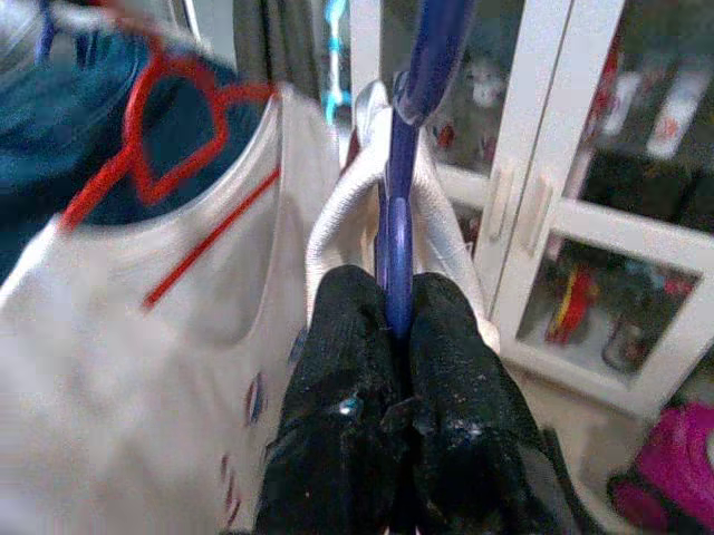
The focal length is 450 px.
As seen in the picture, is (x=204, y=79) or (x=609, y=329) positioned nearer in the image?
(x=204, y=79)

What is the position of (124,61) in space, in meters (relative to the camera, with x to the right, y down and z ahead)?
(-0.141, -0.121, 0.271)

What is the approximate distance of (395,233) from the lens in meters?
0.09

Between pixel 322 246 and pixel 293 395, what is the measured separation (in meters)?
0.06

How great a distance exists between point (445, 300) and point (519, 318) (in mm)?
973

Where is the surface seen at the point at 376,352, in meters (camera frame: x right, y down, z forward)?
(0.003, 0.014, 0.068)

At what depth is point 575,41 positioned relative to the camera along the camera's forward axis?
24.60 inches

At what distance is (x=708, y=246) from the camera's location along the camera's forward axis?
0.71 m

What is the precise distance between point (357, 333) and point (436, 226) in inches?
2.26

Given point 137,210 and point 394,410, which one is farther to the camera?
point 137,210

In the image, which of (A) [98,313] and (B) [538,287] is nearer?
(A) [98,313]

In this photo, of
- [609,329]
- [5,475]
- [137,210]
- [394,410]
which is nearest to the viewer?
[394,410]

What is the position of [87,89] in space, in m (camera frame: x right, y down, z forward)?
(-0.147, -0.094, 0.243)

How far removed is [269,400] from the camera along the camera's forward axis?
39.3 cm

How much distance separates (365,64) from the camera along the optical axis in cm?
81.6

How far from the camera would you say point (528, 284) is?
92.7 cm

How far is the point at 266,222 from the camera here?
34.9cm

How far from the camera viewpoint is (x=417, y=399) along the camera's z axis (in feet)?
0.20

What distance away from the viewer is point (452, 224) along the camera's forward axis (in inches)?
4.79

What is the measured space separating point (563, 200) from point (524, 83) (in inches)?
8.69

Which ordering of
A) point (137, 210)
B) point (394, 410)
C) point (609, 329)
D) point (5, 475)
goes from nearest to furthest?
point (394, 410) < point (5, 475) < point (137, 210) < point (609, 329)

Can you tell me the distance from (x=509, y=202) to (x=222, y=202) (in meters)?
0.67

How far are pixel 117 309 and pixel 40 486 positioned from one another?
8.3 cm
